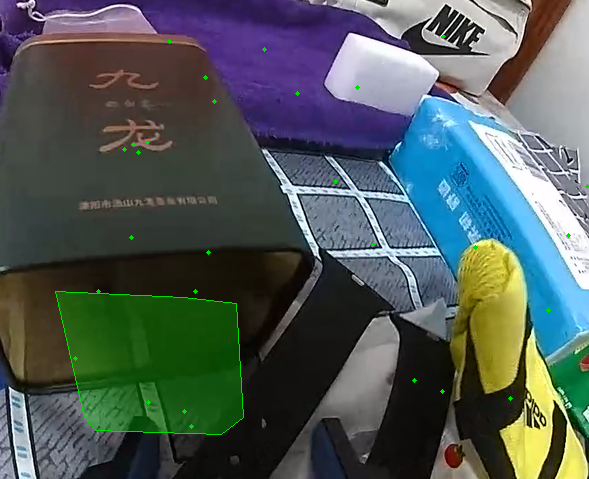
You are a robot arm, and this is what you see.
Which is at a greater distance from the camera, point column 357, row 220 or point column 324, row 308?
point column 357, row 220
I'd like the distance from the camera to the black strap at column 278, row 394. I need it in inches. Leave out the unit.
4.3
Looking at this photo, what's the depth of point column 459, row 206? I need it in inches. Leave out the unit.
8.7
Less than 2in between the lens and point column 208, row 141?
no
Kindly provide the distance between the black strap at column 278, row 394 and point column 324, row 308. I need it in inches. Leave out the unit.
1.2
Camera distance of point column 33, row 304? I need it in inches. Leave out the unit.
3.1
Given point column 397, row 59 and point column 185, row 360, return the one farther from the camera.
point column 397, row 59
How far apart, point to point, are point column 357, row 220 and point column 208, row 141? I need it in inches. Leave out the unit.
4.8
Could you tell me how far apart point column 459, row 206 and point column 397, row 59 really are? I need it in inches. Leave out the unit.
5.5
